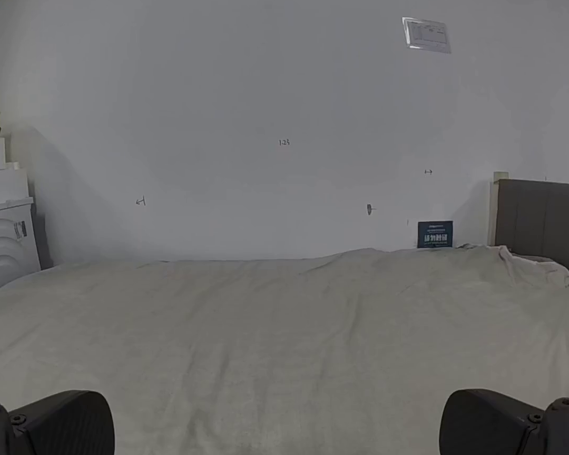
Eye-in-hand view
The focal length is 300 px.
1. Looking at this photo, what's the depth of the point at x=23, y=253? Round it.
1.03 metres
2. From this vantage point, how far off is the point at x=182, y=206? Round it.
1.22 metres
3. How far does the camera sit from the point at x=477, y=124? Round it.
1.13 metres
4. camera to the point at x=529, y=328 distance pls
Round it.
0.47 metres
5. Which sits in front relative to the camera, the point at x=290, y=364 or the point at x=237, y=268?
the point at x=290, y=364
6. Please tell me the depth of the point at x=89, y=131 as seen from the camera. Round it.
1.17 metres
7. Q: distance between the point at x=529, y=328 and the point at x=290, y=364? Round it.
0.51 metres
